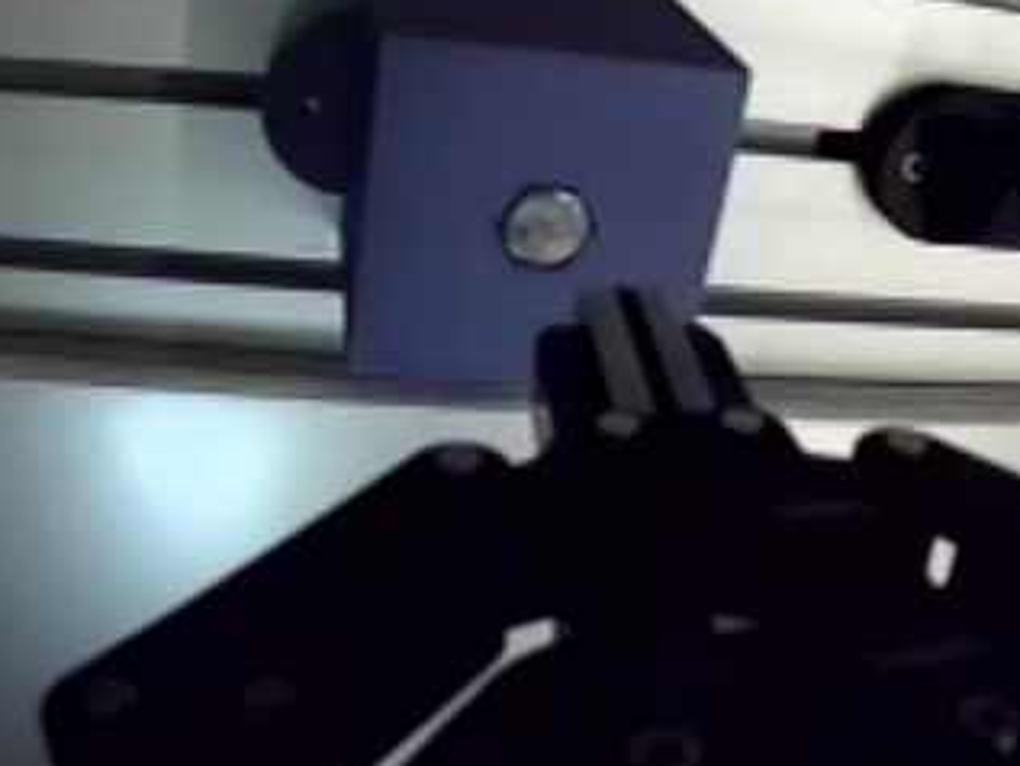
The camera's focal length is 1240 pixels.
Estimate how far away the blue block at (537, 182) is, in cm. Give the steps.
True span ≈ 7.5 cm
Edges: (362, 165), (721, 200)
Apparent span = √((721 − 362)² + (200 − 165)²) = 361 px
Depth = focal length × true span / apparent span = 1240 × 7.5 / 361 = 25.8 cm
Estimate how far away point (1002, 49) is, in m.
0.315
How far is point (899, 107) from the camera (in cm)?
31.8
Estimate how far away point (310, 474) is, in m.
0.343
